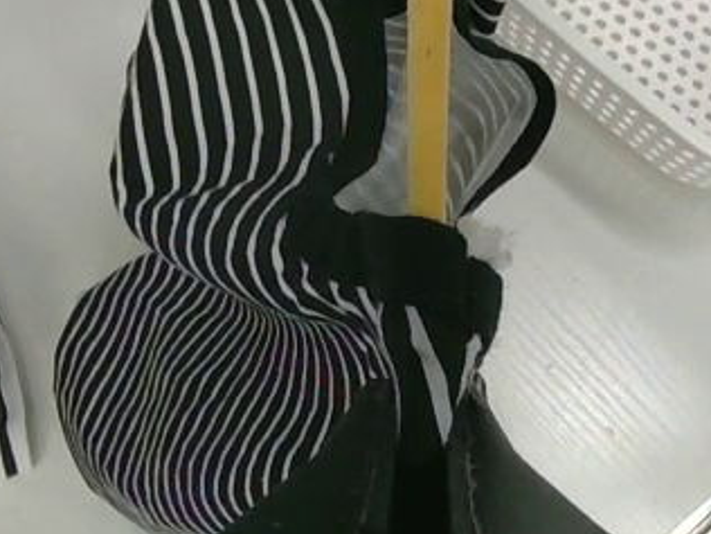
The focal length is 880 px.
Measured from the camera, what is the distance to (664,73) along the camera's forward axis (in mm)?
504

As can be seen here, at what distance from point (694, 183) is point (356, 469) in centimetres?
41.3

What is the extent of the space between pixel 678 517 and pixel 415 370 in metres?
0.36

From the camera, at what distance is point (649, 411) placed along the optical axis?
1.480 feet

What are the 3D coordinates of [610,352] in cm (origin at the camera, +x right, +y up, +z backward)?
(13.7, -4.6, -46.0)

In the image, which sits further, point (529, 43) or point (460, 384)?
point (529, 43)

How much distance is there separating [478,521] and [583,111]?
44.3 cm

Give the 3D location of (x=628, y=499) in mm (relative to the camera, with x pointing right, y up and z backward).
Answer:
(140, -119, -438)

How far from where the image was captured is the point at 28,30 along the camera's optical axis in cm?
51.9

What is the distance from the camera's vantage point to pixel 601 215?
48.3 centimetres

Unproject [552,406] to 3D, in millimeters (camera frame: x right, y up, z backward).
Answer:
(103, -73, -452)

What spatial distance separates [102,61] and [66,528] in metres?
0.26

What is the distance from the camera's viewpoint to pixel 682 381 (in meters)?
0.46

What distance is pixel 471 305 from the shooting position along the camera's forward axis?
13.6cm

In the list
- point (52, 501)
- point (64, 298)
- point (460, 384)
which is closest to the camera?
point (460, 384)

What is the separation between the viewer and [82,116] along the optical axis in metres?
0.50

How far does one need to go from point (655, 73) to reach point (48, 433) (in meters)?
0.39

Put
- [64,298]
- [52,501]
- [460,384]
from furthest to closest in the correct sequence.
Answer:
[64,298] > [52,501] > [460,384]

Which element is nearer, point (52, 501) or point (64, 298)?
point (52, 501)

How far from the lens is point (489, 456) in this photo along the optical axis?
106 millimetres

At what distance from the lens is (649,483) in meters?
0.44

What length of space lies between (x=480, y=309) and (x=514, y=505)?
0.170ft
